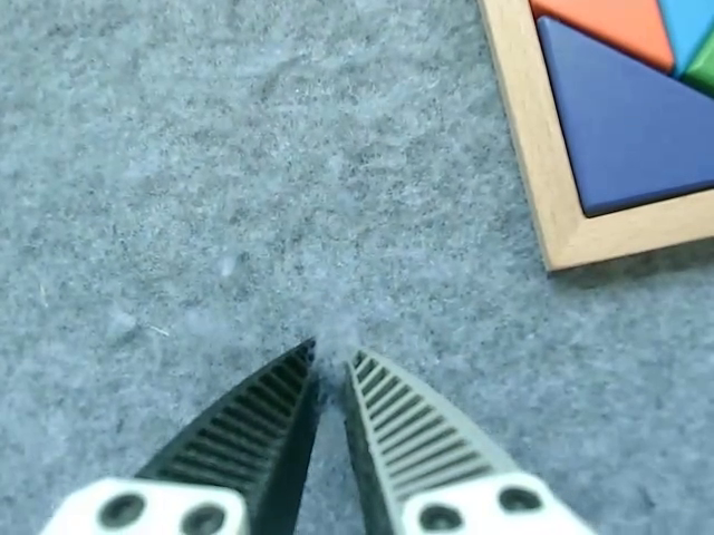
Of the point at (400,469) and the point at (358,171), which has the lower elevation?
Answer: the point at (358,171)
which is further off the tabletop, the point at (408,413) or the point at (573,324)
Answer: the point at (408,413)
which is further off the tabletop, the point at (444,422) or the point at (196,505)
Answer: the point at (196,505)
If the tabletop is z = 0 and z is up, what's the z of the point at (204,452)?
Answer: ~45 mm
